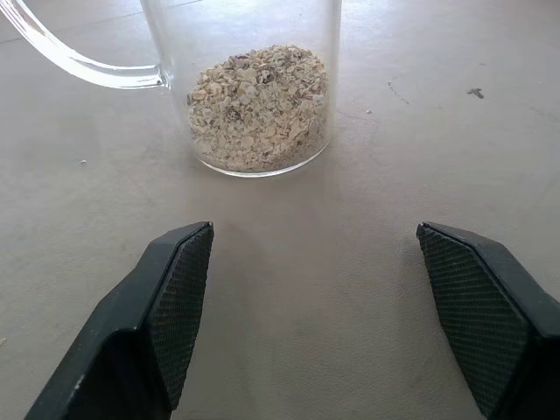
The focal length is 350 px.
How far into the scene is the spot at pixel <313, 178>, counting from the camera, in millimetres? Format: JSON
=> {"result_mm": 129}
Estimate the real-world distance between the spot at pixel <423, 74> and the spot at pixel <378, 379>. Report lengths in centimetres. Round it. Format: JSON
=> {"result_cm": 14}
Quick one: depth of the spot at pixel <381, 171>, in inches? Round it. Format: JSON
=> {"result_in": 5}
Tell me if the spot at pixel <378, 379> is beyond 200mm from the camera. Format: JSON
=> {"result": false}
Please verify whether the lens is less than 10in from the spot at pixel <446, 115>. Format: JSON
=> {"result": true}
